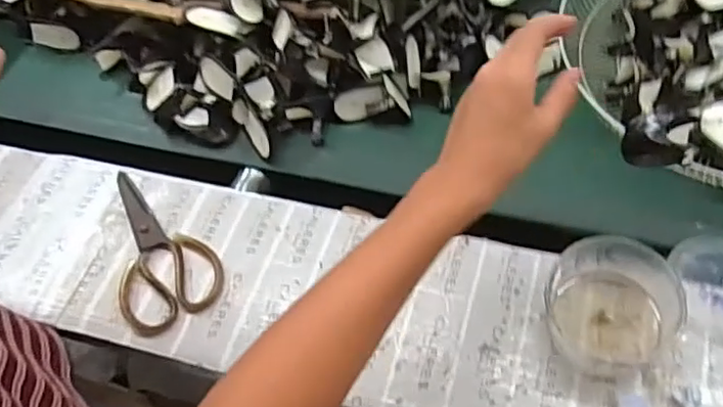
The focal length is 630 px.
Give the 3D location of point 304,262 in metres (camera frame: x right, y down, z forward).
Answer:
(-0.059, 0.062, 0.678)

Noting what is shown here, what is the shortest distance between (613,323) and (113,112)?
67.8cm

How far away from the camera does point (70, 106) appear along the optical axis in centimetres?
88.4

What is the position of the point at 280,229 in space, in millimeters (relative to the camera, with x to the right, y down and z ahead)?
(-87, 28, 704)

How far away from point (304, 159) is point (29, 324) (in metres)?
0.334

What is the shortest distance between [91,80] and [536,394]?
2.374 ft

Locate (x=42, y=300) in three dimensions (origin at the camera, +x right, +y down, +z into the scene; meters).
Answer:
(-0.333, 0.101, 0.701)

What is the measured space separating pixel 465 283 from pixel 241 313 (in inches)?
9.02

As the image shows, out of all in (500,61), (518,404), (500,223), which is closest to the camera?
(500,61)

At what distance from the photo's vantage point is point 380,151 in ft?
2.585

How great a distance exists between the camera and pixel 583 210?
0.759m

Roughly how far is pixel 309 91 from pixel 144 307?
311 millimetres

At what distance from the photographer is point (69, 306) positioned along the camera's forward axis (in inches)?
27.38

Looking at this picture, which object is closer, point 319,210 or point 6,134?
point 319,210

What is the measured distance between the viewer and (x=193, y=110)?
2.680ft

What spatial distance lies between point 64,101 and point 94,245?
0.849ft

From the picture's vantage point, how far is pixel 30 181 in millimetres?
799

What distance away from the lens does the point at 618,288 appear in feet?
1.958

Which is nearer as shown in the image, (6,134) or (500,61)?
(500,61)

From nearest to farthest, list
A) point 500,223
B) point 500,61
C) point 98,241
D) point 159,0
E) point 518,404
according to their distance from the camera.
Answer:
point 500,61 < point 518,404 < point 500,223 < point 98,241 < point 159,0

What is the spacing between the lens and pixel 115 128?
0.851 m

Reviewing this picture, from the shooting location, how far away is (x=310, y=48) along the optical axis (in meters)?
0.732

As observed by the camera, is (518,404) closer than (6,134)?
Yes
